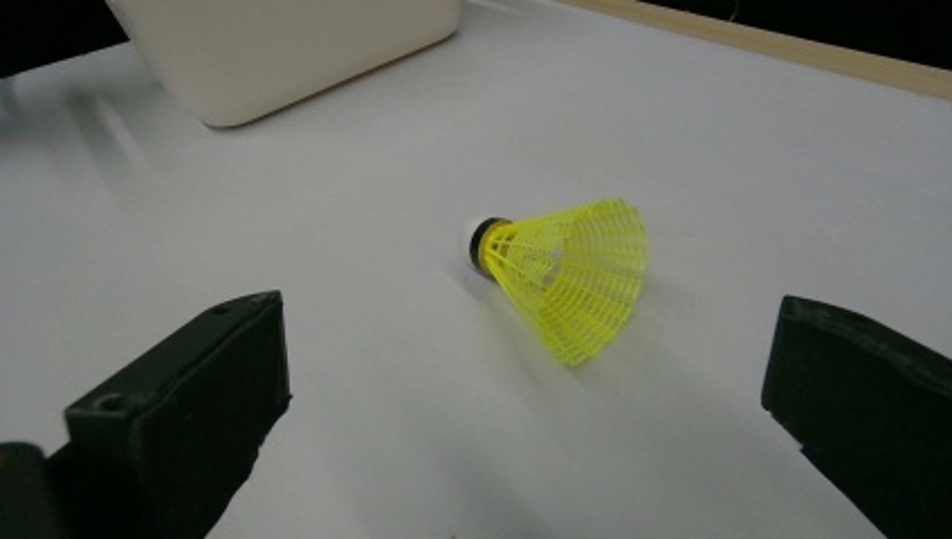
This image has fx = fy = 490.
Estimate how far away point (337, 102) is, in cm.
37.4
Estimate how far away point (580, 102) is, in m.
0.334
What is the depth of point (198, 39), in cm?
30.7
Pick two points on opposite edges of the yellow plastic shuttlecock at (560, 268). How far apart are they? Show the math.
True span ≈ 5.9 cm
Endpoints: (552, 215), (576, 364)
Span in pixels = sqrt((576 - 552)^2 + (364 - 215)^2) = 151 px
